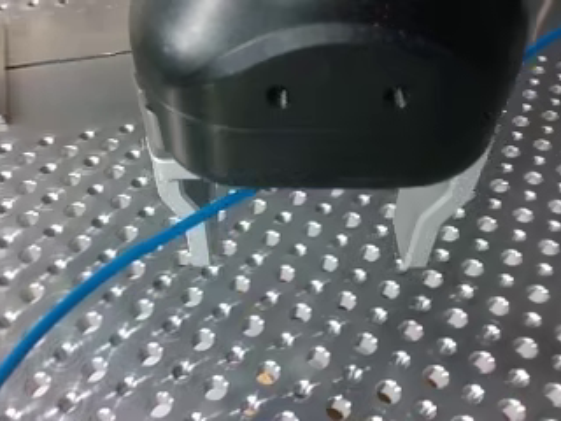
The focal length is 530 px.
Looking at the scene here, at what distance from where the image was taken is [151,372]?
19.4 cm

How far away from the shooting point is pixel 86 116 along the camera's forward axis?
284 millimetres

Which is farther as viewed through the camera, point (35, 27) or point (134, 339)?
point (35, 27)

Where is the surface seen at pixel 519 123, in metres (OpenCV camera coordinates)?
(0.135, -0.049, 0.307)

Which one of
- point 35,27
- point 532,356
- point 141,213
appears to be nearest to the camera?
point 532,356

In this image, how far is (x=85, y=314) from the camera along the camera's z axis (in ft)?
0.68

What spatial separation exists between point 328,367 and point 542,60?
0.852 feet

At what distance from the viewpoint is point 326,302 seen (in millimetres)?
219

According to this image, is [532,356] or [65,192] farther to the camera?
[65,192]

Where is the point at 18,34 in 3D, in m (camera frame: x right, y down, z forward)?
(-0.162, -0.109, 0.330)

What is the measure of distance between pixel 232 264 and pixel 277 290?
23 mm

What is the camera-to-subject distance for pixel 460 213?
10.09 inches

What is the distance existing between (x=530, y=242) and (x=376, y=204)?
7.1 cm

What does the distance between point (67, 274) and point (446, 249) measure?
16.5 cm

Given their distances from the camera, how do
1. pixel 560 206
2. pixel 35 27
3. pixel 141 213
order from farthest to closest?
pixel 35 27 > pixel 560 206 > pixel 141 213

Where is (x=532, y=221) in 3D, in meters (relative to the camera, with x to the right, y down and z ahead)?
(0.119, 0.005, 0.255)

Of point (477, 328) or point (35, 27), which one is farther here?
point (35, 27)

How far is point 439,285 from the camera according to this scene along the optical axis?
229 mm

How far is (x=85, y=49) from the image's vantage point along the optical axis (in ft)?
1.06

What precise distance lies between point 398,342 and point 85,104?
0.20 metres

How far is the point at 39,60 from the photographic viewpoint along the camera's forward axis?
1.030ft

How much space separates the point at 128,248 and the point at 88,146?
0.07 metres

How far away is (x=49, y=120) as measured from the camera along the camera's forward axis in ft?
0.92
